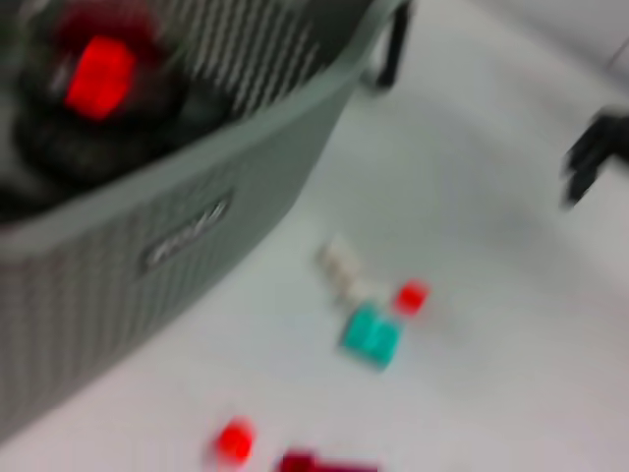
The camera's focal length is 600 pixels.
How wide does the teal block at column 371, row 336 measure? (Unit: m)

0.033 meters, roughly.

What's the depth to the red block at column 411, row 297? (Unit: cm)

Approximately 41.9 centimeters.

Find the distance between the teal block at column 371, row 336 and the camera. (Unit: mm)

Approximately 379 millimeters.

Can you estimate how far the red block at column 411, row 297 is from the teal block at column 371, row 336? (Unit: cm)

Estimated: 5.5 centimeters.

